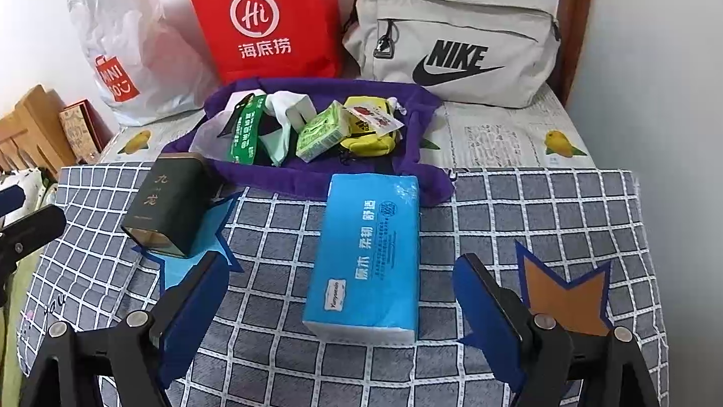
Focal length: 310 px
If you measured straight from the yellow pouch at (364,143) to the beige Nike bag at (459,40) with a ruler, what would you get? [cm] 22.3 cm
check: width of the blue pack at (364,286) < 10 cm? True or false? true
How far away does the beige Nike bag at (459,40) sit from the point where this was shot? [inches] 16.2 in
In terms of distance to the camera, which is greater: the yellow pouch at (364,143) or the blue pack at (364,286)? the yellow pouch
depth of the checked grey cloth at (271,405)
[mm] 214 mm
